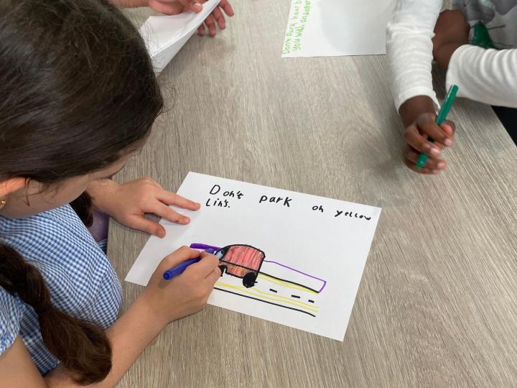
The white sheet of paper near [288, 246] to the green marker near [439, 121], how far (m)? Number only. 0.285
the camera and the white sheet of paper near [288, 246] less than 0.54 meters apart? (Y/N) N
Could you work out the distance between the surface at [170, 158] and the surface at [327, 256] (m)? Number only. 0.308
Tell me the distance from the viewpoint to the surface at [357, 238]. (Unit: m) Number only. 0.974
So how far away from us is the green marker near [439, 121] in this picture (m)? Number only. 1.034
